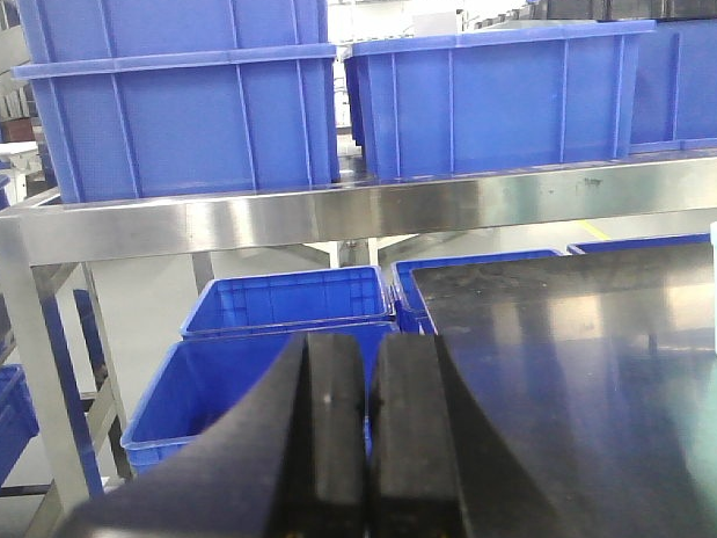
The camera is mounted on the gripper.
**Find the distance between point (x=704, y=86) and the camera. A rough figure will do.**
79 centimetres.

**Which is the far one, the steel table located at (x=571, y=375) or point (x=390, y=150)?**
Point (x=390, y=150).

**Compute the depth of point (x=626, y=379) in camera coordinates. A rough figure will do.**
42 centimetres.

